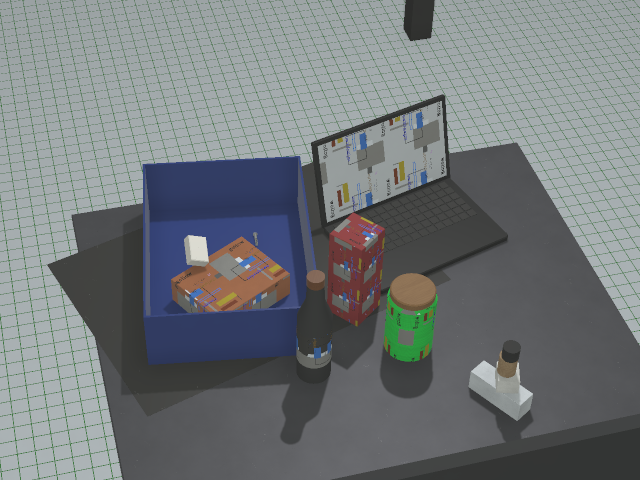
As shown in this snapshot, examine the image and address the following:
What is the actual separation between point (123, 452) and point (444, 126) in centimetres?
91.4

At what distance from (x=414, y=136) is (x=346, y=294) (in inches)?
15.75

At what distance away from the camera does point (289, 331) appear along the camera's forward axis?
7.199 feet

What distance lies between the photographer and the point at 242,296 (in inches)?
89.06

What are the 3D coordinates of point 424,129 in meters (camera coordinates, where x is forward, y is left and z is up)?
(2.491, -0.204, 0.216)

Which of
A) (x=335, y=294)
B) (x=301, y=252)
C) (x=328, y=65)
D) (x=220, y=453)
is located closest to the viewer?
(x=220, y=453)

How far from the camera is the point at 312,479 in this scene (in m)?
2.05

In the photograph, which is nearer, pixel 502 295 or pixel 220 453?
pixel 220 453

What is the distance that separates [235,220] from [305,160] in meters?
1.45

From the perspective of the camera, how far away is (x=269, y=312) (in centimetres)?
215.7

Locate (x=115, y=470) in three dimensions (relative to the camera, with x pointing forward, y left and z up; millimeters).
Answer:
(3058, 490, -552)

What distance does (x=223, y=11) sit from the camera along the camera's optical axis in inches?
176.96

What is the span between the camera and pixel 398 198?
8.293 ft

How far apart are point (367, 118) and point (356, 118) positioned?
35 millimetres

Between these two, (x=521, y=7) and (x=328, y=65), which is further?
(x=521, y=7)

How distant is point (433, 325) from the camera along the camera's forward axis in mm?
2199

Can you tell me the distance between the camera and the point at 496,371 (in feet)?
7.03

